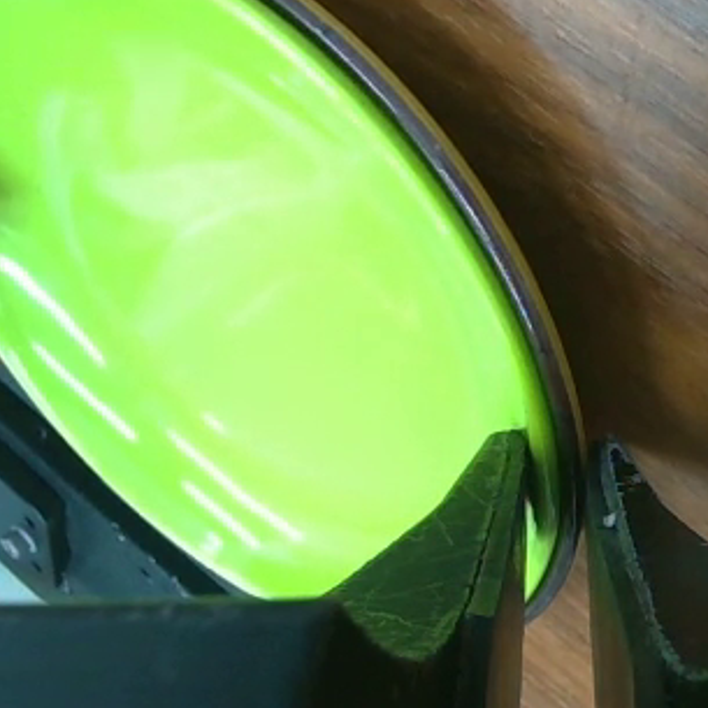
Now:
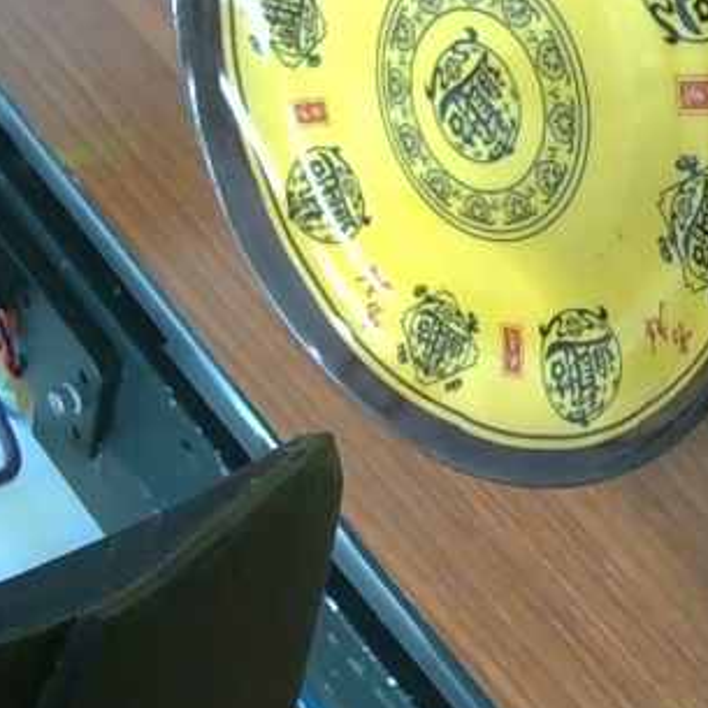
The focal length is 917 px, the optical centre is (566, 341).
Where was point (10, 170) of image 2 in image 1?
out of view
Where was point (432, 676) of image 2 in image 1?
out of view
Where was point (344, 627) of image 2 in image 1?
out of view
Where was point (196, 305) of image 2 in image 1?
hidden
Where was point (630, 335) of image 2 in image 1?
hidden
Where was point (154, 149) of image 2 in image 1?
hidden
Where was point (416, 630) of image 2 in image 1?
out of view
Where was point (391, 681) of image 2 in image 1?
out of view
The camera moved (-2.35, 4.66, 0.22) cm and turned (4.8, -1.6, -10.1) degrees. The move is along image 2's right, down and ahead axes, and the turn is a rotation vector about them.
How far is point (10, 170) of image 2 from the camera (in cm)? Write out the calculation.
Same point in image 1: out of view, so can't triangulate
Estimated depth ~ 34.2 cm
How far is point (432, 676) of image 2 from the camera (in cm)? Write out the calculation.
Same point in image 1: out of view, so can't triangulate
Estimated depth ~ 28.6 cm
